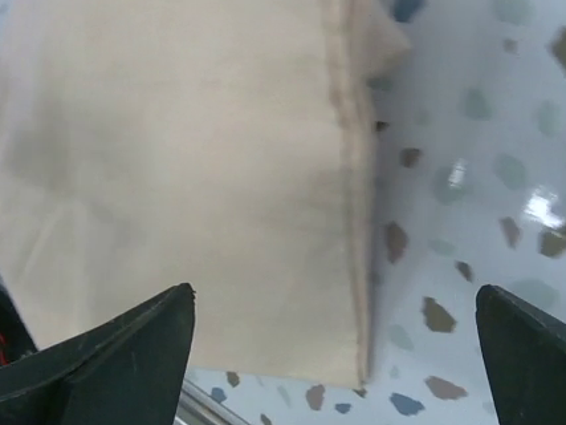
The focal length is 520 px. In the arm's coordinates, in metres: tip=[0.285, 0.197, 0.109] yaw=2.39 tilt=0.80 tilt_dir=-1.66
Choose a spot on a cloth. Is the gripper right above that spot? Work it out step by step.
Cloth: at (165, 126)
Spot straight below the gripper: (456, 223)
Offset right in the picture ≈ -0.111 m
Offset up in the picture ≈ 0.041 m
Picture right, in the arm's axes = (cos(yaw), sin(yaw)) = (cos(2.39), sin(2.39)) = (-0.731, 0.683)
Picture up, in the arm's axes = (-sin(yaw), cos(yaw)) = (-0.683, -0.731)
Move = offset right * picture right + offset up * picture up = -0.111 * (-0.731, 0.683) + 0.041 * (-0.683, -0.731) = (0.053, -0.106) m
New position = tip + move = (0.285, 0.197) + (0.053, -0.106) = (0.338, 0.091) m
Distance to move = sqrt(0.053^2 + (-0.106)^2) = 0.119 m
Lined up (within 0.02 m)? 0.119 >= 0.02, so no
